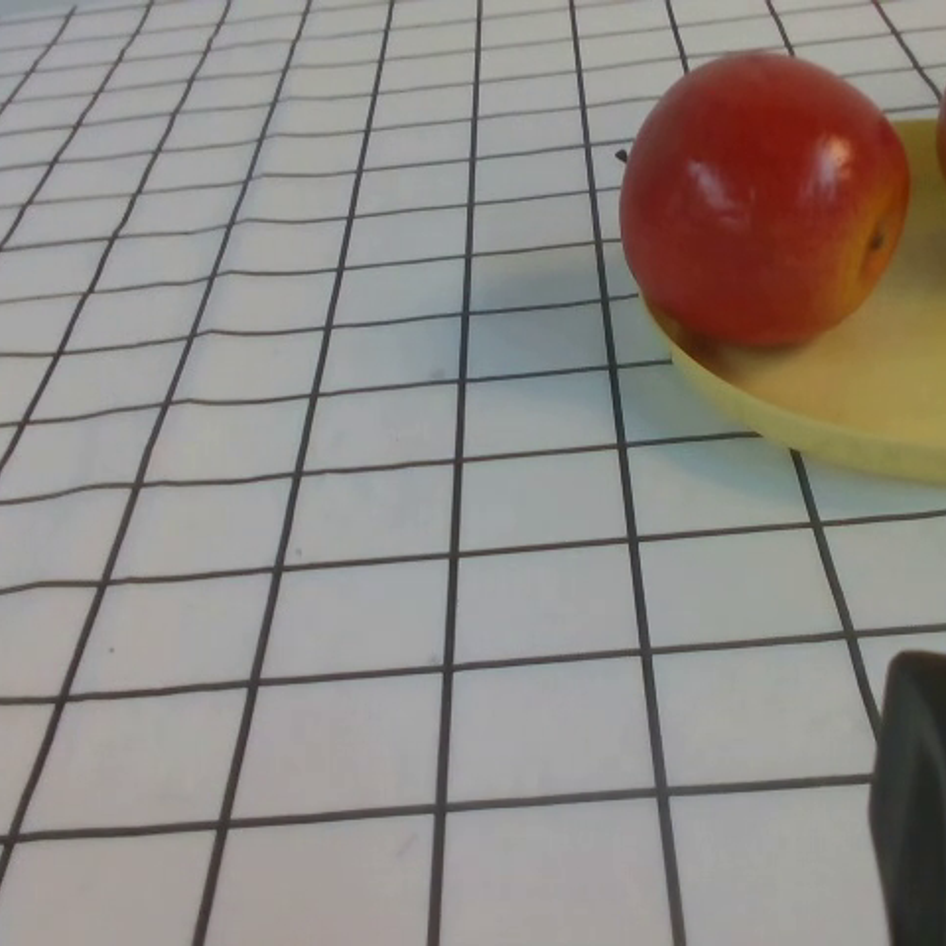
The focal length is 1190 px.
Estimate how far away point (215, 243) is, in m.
0.471
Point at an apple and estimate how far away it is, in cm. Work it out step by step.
Location: (765, 196)
Endpoints: (716, 340), (808, 63)
Size in pixels = √((808 − 716)² + (340 − 63)²) = 292 px
True size ≈ 8.0 cm
Depth = focal length × true size ÷ size in pixels = 1190 × 8.0 ÷ 292 = 32.6 cm
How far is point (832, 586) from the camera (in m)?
0.297
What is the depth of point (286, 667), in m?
0.301
